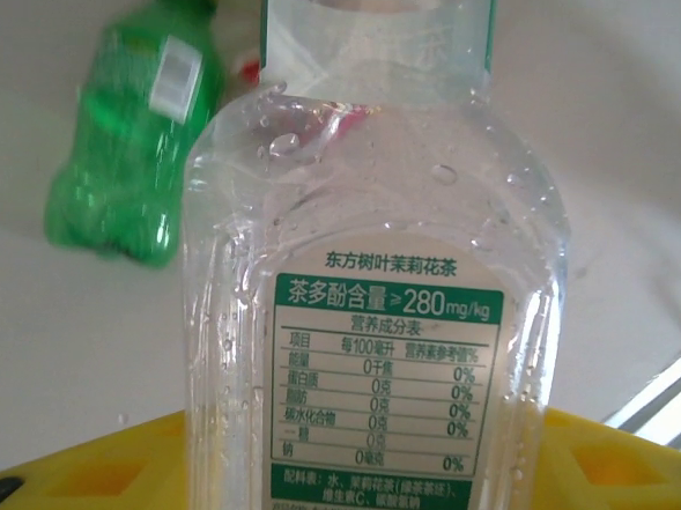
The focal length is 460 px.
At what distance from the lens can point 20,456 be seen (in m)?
0.22

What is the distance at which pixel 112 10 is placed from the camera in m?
0.26

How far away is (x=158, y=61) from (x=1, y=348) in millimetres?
162

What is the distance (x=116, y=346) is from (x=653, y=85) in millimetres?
403

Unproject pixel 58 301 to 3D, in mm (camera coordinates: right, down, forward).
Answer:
(-146, 24, 236)

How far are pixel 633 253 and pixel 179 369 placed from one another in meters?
0.30

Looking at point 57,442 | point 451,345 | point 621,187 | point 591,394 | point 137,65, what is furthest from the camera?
point 621,187

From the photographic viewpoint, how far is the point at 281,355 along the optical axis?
0.189 feet

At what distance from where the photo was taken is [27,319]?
23.2cm

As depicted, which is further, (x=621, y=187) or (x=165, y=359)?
(x=621, y=187)

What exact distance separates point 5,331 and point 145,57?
0.504ft

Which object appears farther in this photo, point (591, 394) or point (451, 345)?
point (591, 394)

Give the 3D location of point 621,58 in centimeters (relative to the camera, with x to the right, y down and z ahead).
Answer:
(20.7, -14.5, 32.9)

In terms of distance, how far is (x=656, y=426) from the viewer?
297 mm

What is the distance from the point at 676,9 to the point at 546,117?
0.16 meters

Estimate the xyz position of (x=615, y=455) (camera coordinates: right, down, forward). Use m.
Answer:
(0.042, 0.031, 0.069)

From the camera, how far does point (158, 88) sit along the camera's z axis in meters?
0.20

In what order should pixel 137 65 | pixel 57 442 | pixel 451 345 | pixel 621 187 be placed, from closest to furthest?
pixel 451 345, pixel 137 65, pixel 57 442, pixel 621 187

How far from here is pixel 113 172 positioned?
19.7 cm

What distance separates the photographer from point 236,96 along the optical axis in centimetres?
23.2

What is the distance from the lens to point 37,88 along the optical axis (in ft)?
0.81

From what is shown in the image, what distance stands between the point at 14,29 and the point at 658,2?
17.23 inches

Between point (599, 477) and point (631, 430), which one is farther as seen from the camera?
point (631, 430)
